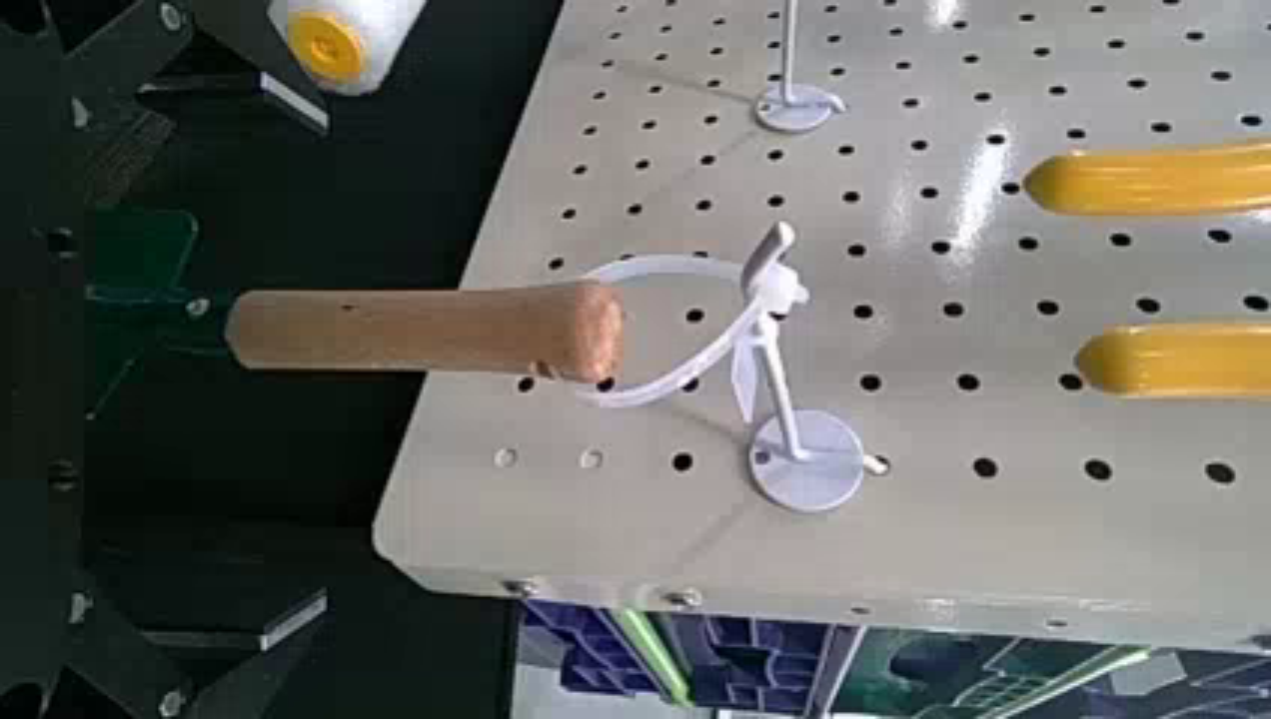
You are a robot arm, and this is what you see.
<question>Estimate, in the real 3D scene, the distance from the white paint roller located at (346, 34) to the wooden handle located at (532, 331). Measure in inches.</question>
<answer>7.0 in.</answer>
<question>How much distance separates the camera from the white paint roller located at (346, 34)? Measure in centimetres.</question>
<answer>23.0 cm.</answer>
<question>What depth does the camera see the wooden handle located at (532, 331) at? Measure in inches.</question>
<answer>4.8 in.</answer>
